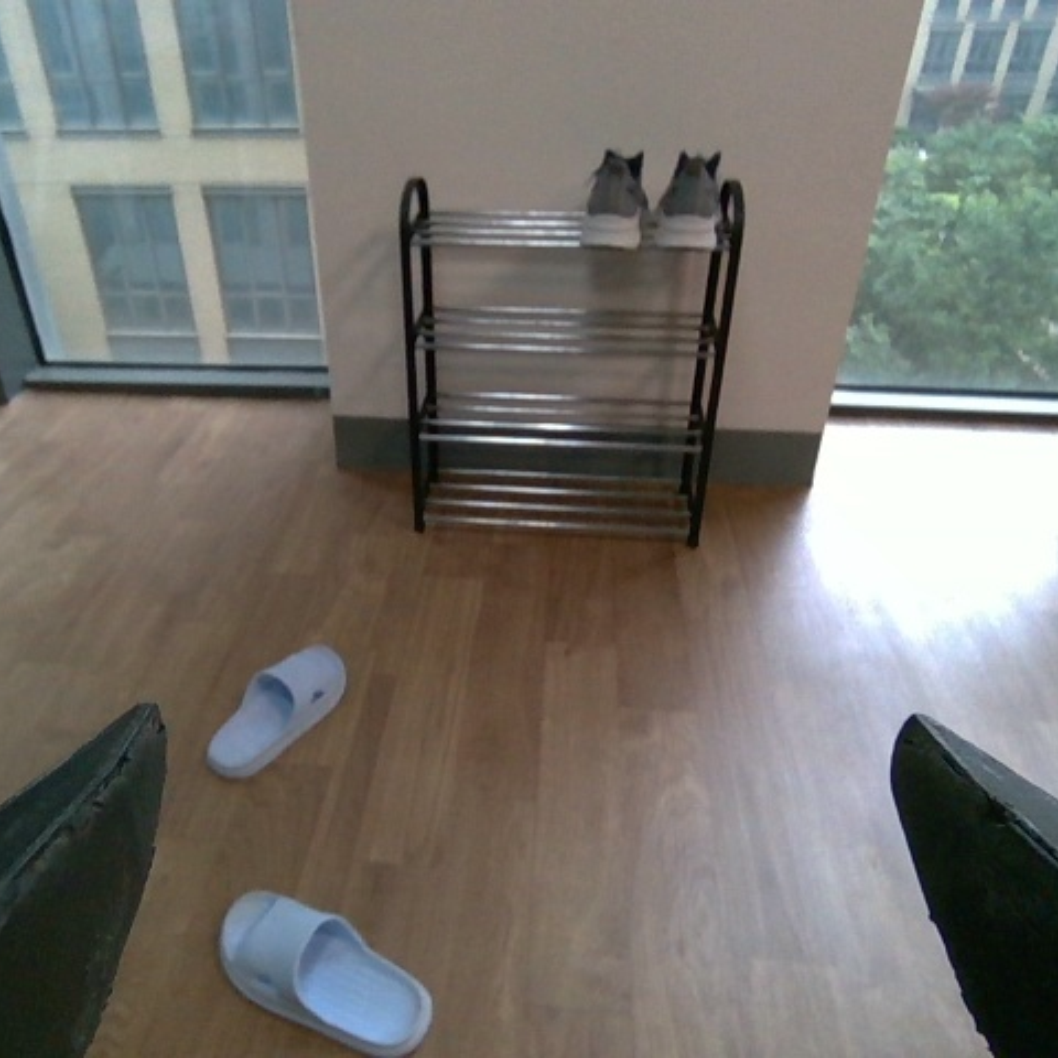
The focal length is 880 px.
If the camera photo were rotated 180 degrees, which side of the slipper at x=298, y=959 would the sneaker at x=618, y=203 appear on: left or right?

Left

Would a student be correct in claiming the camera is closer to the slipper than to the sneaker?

Yes

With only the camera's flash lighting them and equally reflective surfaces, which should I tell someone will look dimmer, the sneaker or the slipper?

The sneaker

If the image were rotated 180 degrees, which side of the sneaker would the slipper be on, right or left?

Right

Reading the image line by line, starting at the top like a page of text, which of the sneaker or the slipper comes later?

The slipper

